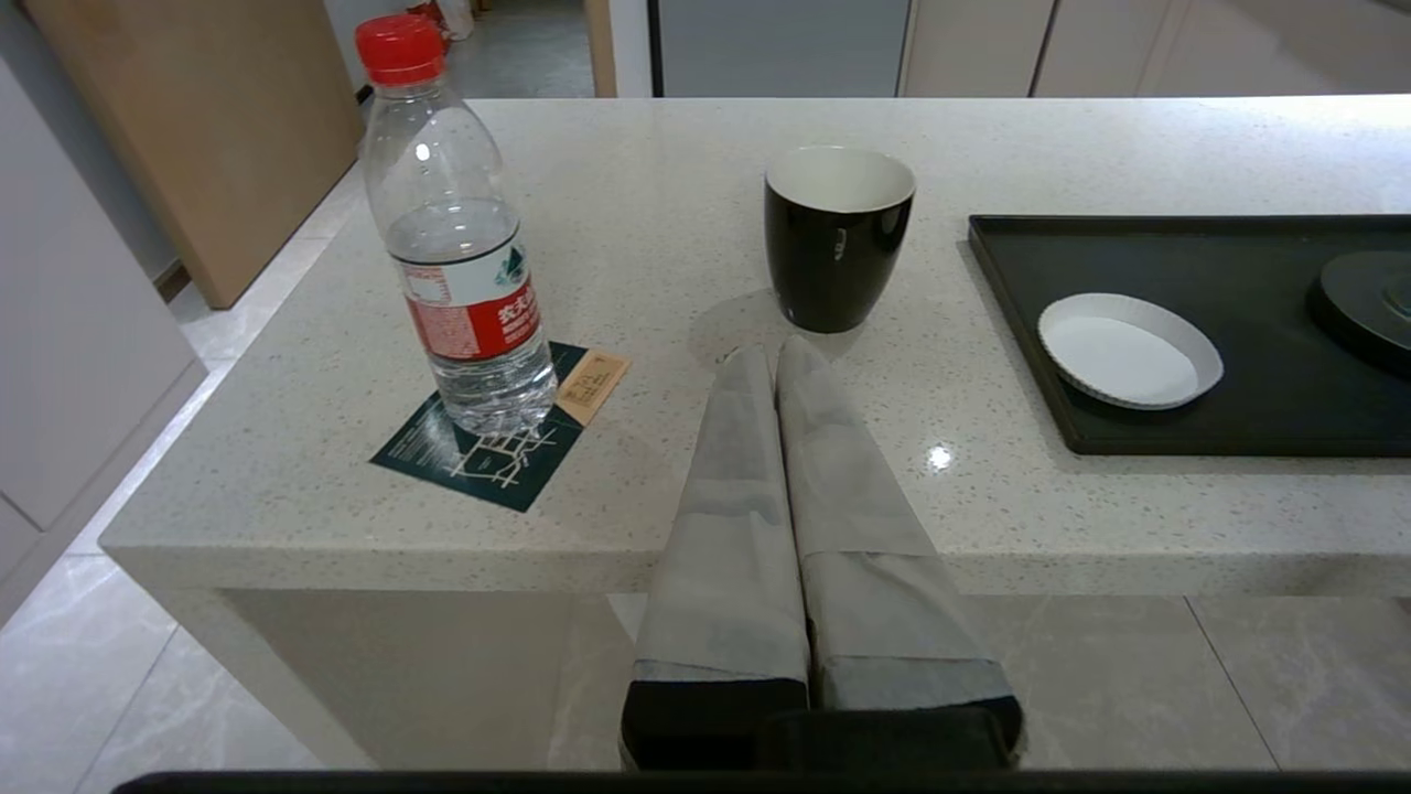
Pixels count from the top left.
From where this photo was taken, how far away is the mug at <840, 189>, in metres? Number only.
0.472

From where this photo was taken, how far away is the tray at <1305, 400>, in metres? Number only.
0.418

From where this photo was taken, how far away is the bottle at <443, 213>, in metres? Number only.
0.310

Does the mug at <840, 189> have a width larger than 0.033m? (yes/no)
Yes.

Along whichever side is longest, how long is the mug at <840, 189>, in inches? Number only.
4.7

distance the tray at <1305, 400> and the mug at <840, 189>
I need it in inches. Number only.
12.0

